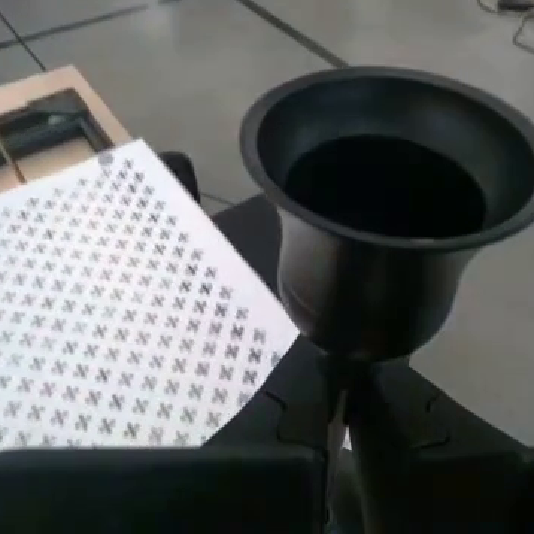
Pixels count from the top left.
Give your best guess for how wide the black candle stick holder near (393, 191) is. Reply in plain English.
To fit around the black candle stick holder near (393, 191), the fingers should spread 0.041 meters.
I want the one farther from the camera, the cup near (367, 288) or the black candle stick holder near (393, 191). Reply in plain English.
Checking the cup near (367, 288) against the black candle stick holder near (393, 191), the farther from the camera turns out to be the black candle stick holder.
